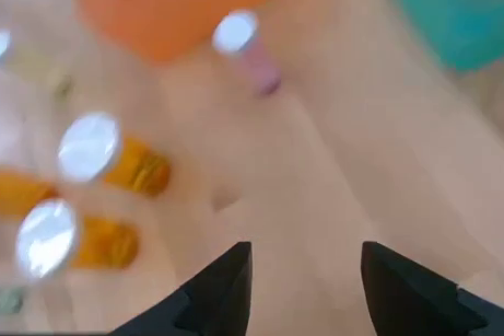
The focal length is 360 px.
Query: If you guide a person facing the camera toward the orange bin at pixel (157, 26) by clock directions, with 12 straight ahead, is it closer to 3 o'clock or 9 o'clock?
(1) 3 o'clock (2) 9 o'clock
Result: (1) 3 o'clock
Query: Would the orange bin at pixel (157, 26) get closer to the centre if the camera's view shifted right?
(1) yes (2) no
Result: (2) no
